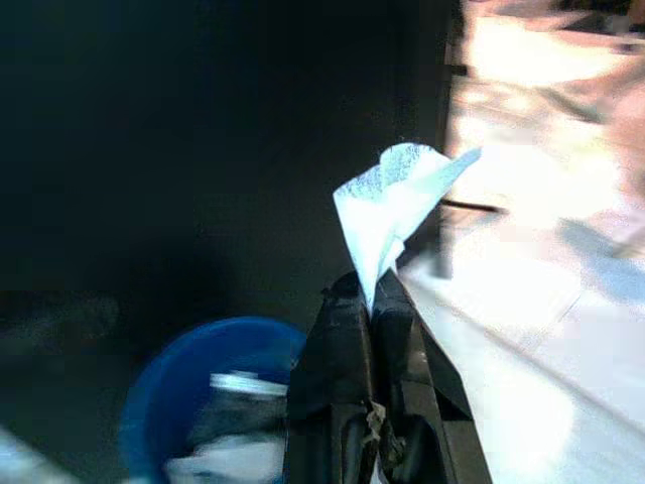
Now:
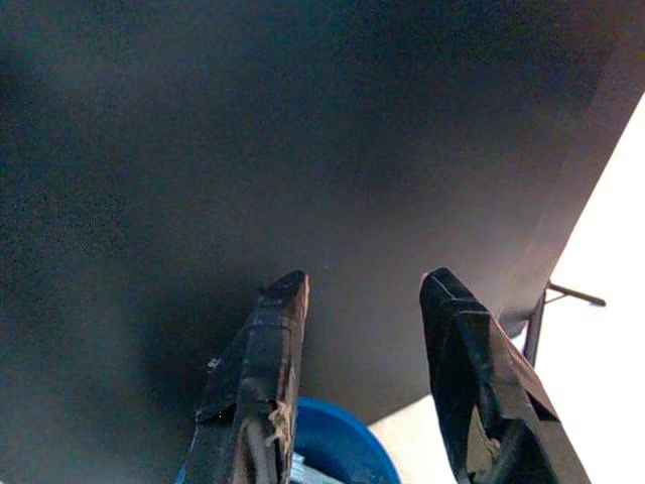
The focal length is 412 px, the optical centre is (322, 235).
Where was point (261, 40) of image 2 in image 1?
[146, 54]
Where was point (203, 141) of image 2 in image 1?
[123, 130]
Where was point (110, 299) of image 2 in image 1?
[84, 261]
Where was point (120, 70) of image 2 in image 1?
[53, 90]
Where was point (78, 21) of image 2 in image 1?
[18, 63]
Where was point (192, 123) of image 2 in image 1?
[113, 118]
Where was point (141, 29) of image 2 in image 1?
[62, 61]
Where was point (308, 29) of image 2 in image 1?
[178, 40]
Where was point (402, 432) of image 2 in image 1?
hidden
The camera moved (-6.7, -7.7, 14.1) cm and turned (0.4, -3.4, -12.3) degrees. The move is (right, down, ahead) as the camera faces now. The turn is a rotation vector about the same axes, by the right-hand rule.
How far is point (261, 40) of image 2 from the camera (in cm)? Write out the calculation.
Match in image 1: (146, 54)
Lens distortion: small
Corrected for the turn = (146, 54) rotated by (-0.4, 3.4, 12.3) degrees = (215, 31)
Parallax in x = 215 − 261 = -46 px
Pixels from centre = 215 − 322 = -107 px
Depth = (focal length × move right − pixels from centre × move ahead) ÷ parallax = (412 × (-6.7) − (-107) × 14.1) ÷ (-46) = (-2760.4 − (-1508.7)) ÷ (-46) = -1251.7 ÷ (-46) = 27.2 cm
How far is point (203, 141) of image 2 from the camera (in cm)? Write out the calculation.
Match in image 1: (123, 130)
Lens distortion: small
Corrected for the turn = (123, 130) rotated by (-0.4, 3.4, 12.3) degrees = (178, 99)
Parallax in y = 99 − 141 = -42 px
Pixels from centre = 99 − 235 = -136 px
Depth = (focal length × move down − pixels from centre × move ahead) ÷ parallax = (412 × (-7.7) − (-136) × 14.1) ÷ (-42) = (-3172.4 − (-1917.6)) ÷ (-42) = -1254.8 ÷ (-42) = 29.9 cm
